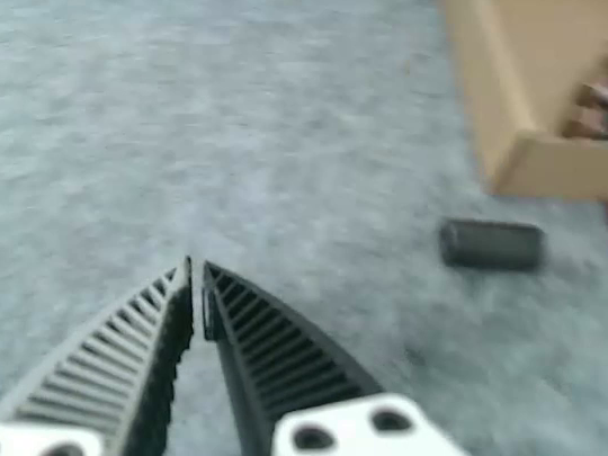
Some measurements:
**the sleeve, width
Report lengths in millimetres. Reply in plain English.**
The real width of the sleeve is roughly 17 mm.

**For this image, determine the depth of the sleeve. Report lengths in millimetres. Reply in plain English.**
The sleeve sits 174 mm from the camera.

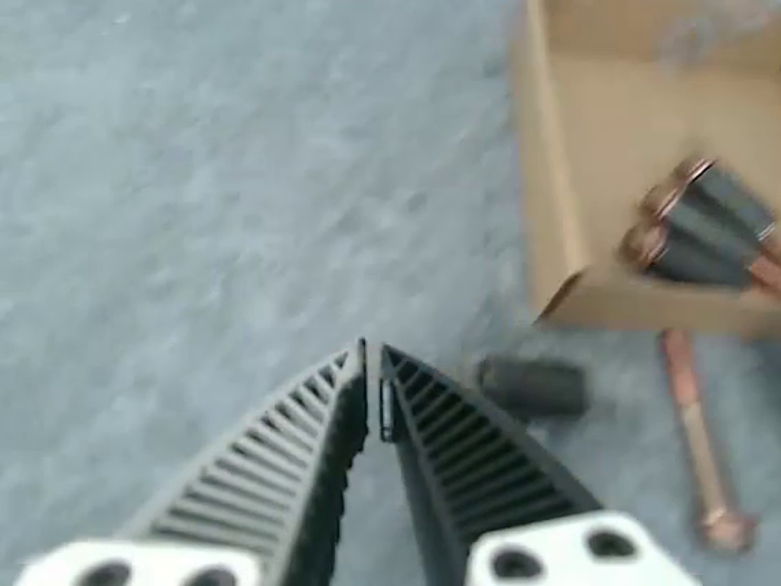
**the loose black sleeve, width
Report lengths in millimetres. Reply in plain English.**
The real width of the loose black sleeve is roughly 16 mm.

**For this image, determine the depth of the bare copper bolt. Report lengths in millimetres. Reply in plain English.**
The bare copper bolt sits 187 mm from the camera.

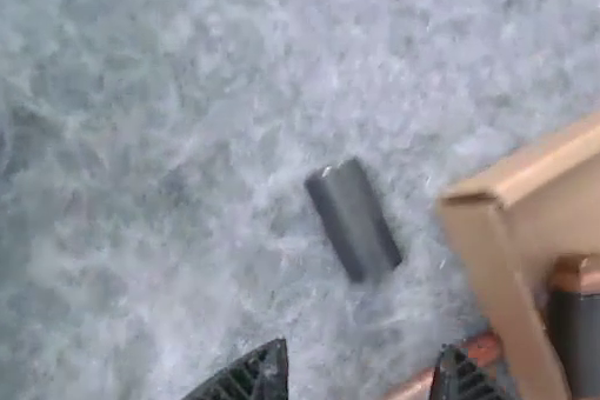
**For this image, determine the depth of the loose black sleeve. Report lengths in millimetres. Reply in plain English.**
The loose black sleeve sits 155 mm from the camera.

